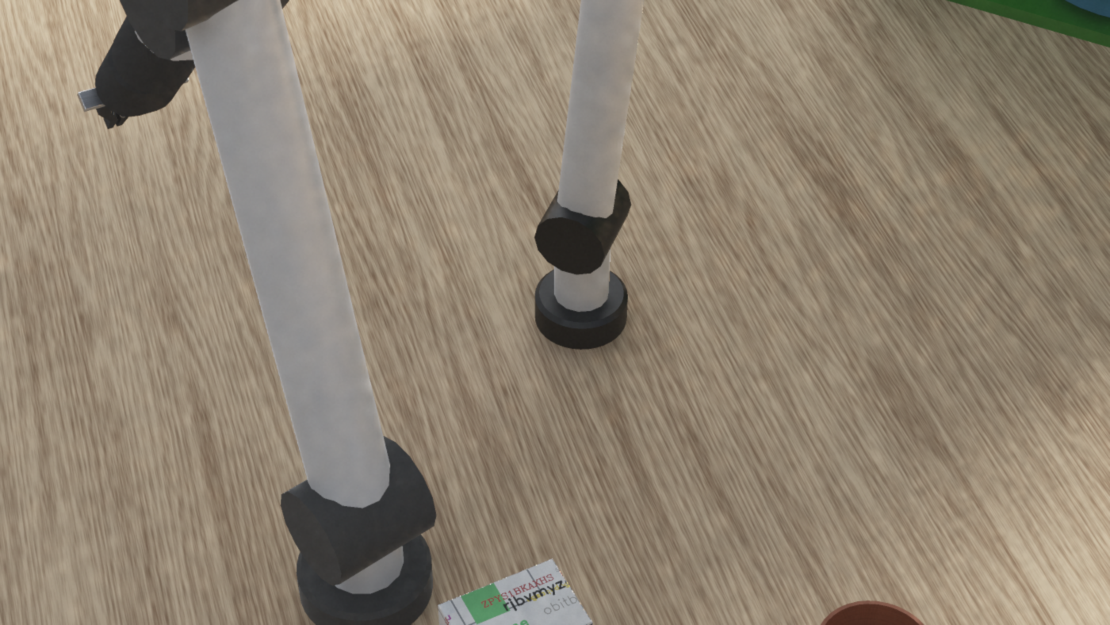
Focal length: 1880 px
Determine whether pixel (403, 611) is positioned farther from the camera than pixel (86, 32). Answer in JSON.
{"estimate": false}
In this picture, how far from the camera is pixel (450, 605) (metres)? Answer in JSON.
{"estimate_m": 1.31}
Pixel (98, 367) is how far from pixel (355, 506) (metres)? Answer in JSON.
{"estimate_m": 0.40}
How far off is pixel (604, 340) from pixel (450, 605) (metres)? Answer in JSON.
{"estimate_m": 0.45}
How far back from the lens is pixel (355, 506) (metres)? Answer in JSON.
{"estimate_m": 1.41}
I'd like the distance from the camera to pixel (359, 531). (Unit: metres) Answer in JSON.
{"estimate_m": 1.40}
